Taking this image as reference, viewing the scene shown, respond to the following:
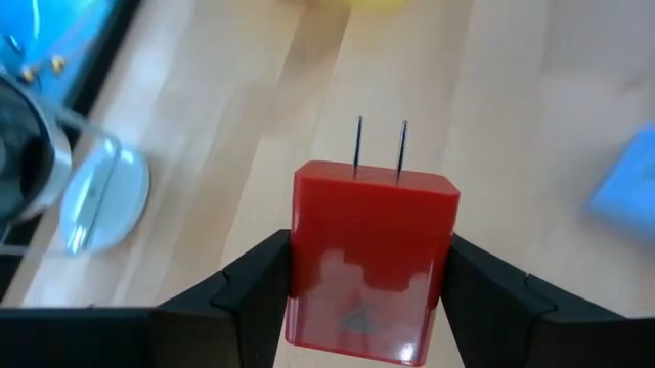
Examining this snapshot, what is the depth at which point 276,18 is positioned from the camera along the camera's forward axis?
1.008 feet

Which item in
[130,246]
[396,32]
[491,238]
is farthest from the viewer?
[130,246]

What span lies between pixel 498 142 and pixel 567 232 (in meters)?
0.062

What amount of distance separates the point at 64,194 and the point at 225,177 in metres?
0.177

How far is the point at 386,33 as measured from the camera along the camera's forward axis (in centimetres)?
25.5

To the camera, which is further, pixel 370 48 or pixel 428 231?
pixel 370 48

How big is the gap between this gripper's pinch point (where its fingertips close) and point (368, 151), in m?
0.127

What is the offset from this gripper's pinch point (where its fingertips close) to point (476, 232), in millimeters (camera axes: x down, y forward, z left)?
(6, 77, -72)

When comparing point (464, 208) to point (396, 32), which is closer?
point (464, 208)

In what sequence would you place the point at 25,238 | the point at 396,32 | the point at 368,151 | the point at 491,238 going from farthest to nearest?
the point at 25,238
the point at 396,32
the point at 368,151
the point at 491,238

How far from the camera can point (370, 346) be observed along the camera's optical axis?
9.7 cm

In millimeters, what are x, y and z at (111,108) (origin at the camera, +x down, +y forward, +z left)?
(-86, 357, 239)

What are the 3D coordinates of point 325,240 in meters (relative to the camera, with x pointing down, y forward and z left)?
(0.015, 0.092, 0.001)

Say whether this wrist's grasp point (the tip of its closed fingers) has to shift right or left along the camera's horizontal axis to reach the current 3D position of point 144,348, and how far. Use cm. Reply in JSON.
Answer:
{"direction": "left", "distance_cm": 3.1}

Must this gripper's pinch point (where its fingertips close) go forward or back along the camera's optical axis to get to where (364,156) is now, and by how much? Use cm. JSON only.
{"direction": "forward", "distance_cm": 11.8}

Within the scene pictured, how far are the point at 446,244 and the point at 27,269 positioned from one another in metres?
0.409

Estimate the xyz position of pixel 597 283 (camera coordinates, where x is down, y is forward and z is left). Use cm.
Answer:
(4.7, 15.9, -13.0)

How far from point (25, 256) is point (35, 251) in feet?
0.047

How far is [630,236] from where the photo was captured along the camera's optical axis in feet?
0.526

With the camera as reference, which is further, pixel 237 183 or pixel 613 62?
pixel 237 183

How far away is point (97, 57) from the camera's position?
372 millimetres

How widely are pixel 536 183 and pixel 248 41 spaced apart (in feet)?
0.881

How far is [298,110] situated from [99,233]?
0.203 m

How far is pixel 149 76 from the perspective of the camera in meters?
0.352

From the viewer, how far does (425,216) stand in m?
0.087

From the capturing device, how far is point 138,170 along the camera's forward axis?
29.5 cm

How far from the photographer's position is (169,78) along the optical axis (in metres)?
0.338
